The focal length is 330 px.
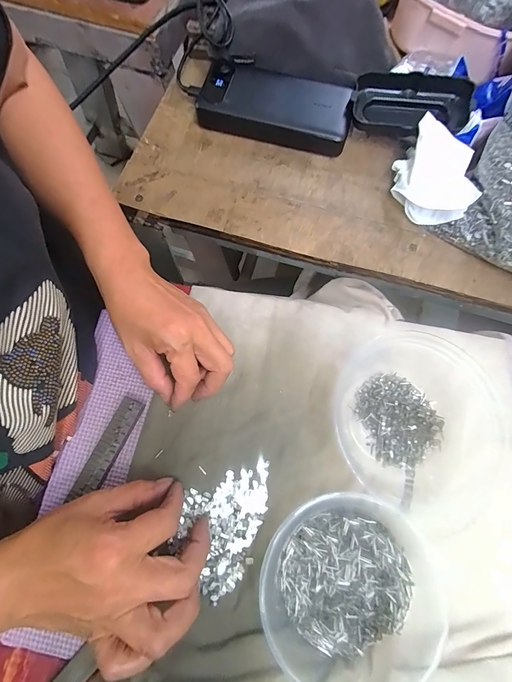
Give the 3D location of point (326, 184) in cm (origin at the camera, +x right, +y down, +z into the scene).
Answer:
(7.2, -15.9, 33.8)

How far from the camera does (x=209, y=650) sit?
23.6 centimetres

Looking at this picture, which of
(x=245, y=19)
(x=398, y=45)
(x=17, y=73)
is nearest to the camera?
(x=17, y=73)

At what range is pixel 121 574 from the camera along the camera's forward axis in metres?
0.20

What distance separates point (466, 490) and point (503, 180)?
26.9cm

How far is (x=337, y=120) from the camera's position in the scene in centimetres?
33.4

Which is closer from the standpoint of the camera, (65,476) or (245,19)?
(65,476)

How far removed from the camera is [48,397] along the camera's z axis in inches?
8.85

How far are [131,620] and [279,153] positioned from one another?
0.41m

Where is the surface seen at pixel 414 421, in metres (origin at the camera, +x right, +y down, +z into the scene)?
(0.141, 0.072, 0.296)

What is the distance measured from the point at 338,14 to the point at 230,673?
58.4 cm

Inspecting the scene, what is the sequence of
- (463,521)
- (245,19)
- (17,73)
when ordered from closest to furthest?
(17,73) → (463,521) → (245,19)

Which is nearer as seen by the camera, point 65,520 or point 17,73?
point 65,520

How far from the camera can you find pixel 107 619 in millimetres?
197

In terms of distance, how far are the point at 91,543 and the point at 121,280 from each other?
0.578ft

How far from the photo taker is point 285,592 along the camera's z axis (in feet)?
0.80

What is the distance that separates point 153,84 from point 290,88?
1.017 ft

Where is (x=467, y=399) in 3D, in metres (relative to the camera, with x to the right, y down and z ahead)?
(0.196, 0.054, 0.306)

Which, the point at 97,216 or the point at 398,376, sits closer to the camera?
the point at 97,216

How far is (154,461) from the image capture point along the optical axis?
0.28m

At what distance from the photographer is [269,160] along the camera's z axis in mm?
348

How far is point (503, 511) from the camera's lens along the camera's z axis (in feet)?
0.93

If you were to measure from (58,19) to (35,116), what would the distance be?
1.272 feet
